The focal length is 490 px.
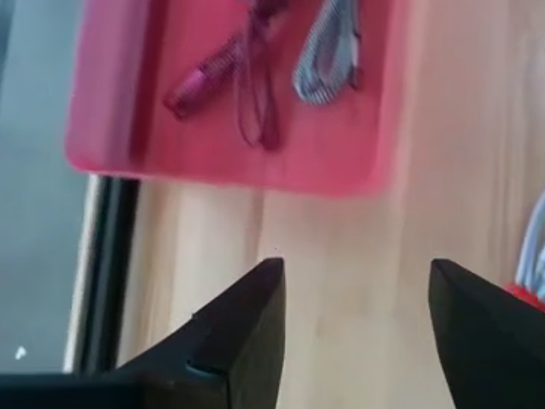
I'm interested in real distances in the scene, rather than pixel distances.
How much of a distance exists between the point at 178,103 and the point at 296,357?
179 mm

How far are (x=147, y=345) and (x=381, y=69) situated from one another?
231 mm

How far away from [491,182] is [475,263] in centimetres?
4.4

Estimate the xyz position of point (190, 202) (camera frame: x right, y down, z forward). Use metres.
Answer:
(-0.052, -0.002, 0.324)

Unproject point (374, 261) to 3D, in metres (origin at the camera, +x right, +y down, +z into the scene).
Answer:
(0.058, 0.033, 0.271)

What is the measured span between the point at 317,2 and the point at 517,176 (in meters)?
0.159

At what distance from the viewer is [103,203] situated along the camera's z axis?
13.11 inches

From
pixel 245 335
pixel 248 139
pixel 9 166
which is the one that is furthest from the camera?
pixel 9 166

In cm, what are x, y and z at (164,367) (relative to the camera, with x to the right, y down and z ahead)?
(-1.3, 2.1, 6.3)

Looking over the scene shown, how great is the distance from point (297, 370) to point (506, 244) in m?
0.140

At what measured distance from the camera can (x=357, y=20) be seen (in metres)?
0.281

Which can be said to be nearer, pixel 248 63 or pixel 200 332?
pixel 200 332

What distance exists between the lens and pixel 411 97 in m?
0.269

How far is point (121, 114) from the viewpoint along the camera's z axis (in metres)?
0.327

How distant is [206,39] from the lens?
0.329 m

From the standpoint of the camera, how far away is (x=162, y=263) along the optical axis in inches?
12.96

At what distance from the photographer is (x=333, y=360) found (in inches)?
10.92

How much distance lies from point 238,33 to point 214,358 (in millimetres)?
284

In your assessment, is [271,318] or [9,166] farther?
[9,166]

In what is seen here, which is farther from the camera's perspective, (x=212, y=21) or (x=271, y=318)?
(x=212, y=21)

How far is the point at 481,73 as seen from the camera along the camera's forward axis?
254mm

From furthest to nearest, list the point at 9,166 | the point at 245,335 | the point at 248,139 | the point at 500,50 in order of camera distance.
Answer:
the point at 9,166, the point at 248,139, the point at 500,50, the point at 245,335

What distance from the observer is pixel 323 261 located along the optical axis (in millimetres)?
284
